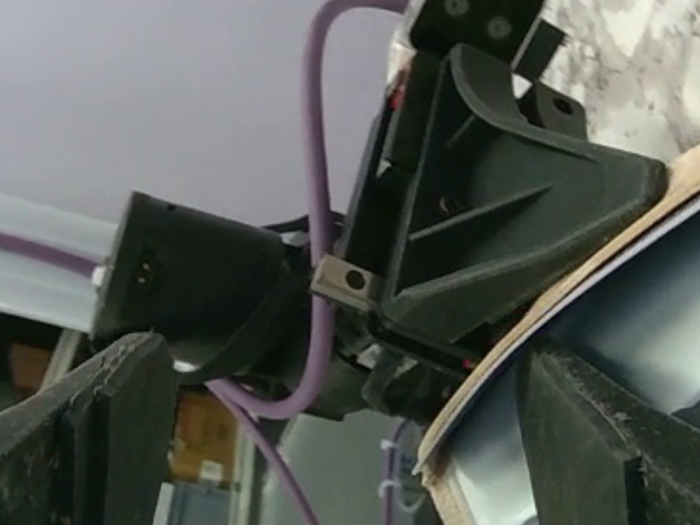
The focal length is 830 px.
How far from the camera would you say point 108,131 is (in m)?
0.745

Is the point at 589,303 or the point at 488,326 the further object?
the point at 488,326

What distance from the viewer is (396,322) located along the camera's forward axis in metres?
0.222

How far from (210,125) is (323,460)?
33.8 cm

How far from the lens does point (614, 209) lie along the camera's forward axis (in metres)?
0.171

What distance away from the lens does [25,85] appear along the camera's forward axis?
71.5 centimetres

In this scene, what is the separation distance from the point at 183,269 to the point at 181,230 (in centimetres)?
1.3

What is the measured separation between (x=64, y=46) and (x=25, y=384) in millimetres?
2191

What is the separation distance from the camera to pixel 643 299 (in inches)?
6.29

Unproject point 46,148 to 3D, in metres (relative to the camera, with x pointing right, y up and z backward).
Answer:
(-0.273, 0.103, -0.754)

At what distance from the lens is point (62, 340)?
275.2 centimetres

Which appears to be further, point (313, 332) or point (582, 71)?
point (582, 71)

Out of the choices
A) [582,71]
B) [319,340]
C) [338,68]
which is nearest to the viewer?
[319,340]

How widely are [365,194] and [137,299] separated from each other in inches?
3.52

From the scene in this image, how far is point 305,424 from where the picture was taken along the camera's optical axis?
92.1 cm

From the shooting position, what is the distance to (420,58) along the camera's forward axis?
0.883 ft

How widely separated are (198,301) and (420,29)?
0.123 m

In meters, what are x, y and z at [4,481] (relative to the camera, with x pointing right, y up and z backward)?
(-0.035, -0.022, -0.084)

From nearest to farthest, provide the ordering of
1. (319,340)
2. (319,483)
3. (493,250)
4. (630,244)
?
(630,244) < (493,250) < (319,340) < (319,483)

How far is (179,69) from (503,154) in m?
0.538

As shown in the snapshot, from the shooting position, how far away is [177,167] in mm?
768

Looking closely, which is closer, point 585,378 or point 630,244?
point 585,378

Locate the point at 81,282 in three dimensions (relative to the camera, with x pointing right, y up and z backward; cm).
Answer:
(-11.0, -0.8, -34.6)
